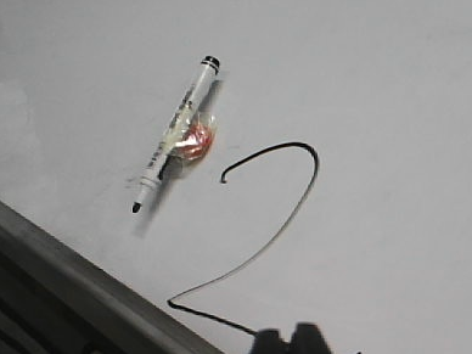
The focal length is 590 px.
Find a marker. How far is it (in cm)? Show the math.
Position in the image: (197, 93)
Edge pixels: (133, 212), (214, 58)
Size in the image = sqrt((214 - 133)^2 + (212 - 58)^2) = 174 px
Actual size ≈ 13.6 cm
Depth = focal length * actual size / size in the image = 590 * 13.6 / 174 = 46.1 cm
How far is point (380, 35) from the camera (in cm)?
41.8
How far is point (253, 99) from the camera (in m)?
0.457
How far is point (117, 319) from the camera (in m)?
0.423
